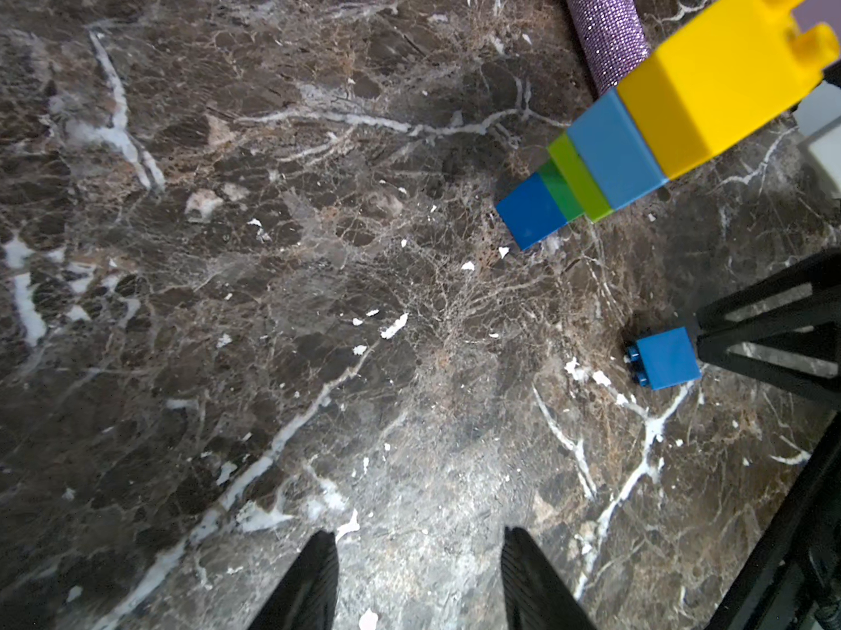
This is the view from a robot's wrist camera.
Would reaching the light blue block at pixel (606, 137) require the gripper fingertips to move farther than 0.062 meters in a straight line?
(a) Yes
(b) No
(a)
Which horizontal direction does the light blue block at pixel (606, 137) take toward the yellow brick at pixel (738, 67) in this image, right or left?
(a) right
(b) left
(a)
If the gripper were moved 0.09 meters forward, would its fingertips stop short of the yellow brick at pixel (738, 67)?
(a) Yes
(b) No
(b)
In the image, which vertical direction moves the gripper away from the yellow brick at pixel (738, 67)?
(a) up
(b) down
(b)
